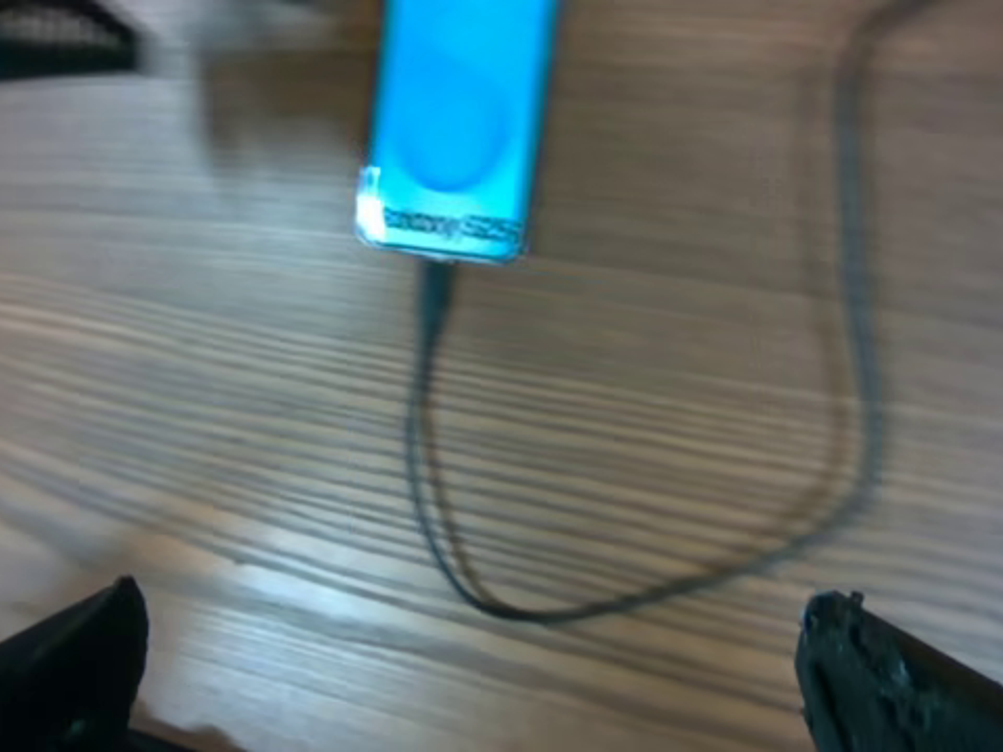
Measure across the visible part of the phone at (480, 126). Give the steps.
Real span ~ 7.1 cm
Opposite edges: (374, 111), (539, 135)
Apparent span = sqrt((539 - 374)**2 + (135 - 111)**2) = 167 px
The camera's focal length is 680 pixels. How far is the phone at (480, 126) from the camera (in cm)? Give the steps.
Distance from the camera = focal length * real span / apparent span = 680 * 7.1 / 167 = 28.9 cm
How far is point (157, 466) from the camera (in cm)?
33.8
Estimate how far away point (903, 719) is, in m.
0.073
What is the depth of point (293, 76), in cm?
29.9
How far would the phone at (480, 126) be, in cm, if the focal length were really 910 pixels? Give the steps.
Distance from the camera = focal length * real span / apparent span = 910 * 7.1 / 167 = 38.7 cm
